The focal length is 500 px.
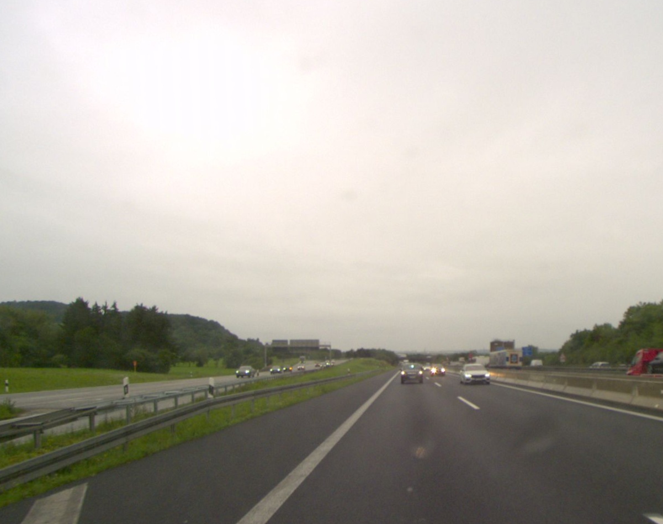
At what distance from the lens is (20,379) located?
153ft

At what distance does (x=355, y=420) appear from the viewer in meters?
14.4

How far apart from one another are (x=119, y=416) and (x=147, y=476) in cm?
705

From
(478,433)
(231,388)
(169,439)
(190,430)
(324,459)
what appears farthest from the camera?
(231,388)

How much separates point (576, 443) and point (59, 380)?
52.2 metres

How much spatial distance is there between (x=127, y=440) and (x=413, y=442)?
555 centimetres

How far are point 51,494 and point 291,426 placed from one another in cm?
731

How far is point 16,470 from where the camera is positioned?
27.1ft

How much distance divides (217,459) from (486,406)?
1080cm

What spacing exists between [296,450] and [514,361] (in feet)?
237

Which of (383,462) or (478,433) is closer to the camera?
(383,462)

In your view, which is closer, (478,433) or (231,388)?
(478,433)

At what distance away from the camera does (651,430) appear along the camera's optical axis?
973 cm

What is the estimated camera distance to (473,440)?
971 centimetres

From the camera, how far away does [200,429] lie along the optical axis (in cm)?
1256

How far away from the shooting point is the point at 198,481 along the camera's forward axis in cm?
745

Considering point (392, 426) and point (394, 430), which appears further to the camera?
point (392, 426)

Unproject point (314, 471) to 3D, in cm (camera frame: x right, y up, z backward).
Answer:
(-25, -331, -763)

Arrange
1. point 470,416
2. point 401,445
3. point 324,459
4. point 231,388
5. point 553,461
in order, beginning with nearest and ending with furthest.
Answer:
point 553,461
point 324,459
point 401,445
point 470,416
point 231,388

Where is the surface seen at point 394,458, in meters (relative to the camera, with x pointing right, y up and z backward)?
(1.14, -3.44, -8.36)

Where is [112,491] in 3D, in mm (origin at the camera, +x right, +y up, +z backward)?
(-3046, -3255, -7136)

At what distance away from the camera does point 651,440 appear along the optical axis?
8652 millimetres

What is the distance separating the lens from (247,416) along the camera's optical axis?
16.4 meters
